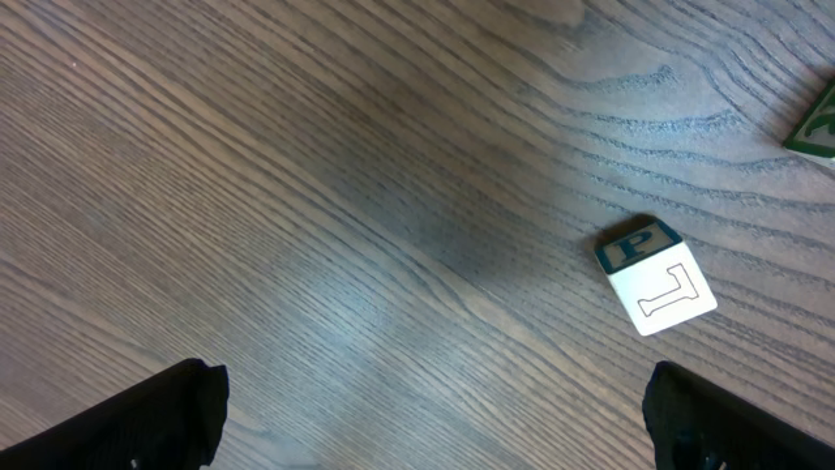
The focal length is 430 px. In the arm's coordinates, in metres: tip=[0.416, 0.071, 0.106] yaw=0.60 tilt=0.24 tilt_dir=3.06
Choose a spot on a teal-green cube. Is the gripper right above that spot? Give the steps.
Teal-green cube: pixel (810, 141)
Spot straight below the gripper: (460, 237)
Offset right in the picture ~ 0.122 m
Offset up in the picture ~ 0.049 m
Picture right, in the arm's axes = (cos(yaw), sin(yaw)) = (cos(0.60), sin(0.60)) = (0.825, 0.565)
Picture up, in the arm's axes = (-sin(yaw), cos(yaw)) = (-0.565, 0.825)
Move = offset right * picture right + offset up * picture up = 0.122 * (0.825, 0.565) + 0.049 * (-0.565, 0.825) = (0.073, 0.109) m
Target = tip + move = (0.416, 0.071) + (0.073, 0.109) = (0.489, 0.180) m
Length of the move = sqrt(0.073**2 + 0.109**2) = 0.131 m
Lined up (within 0.02 m)? 0.131 >= 0.02, so no
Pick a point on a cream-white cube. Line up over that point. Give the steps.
Cream-white cube: pixel (656, 278)
Spot straight below the gripper: (460, 237)
Offset right in the picture ~ 0.077 m
Offset up in the picture ~ -0.001 m
Picture right, in the arm's axes = (cos(yaw), sin(yaw)) = (cos(0.60), sin(0.60)) = (0.825, 0.565)
Picture up, in the arm's axes = (-sin(yaw), cos(yaw)) = (-0.565, 0.825)
Move = offset right * picture right + offset up * picture up = 0.077 * (0.825, 0.565) + (-0.001) * (-0.565, 0.825) = (0.064, 0.043) m
Target = tip + move = (0.416, 0.071) + (0.064, 0.043) = (0.480, 0.114) m
Length of the move = sqrt(0.064**2 + 0.043**2) = 0.077 m
Already lined up (within 0.02 m)? 0.077 >= 0.02, so no
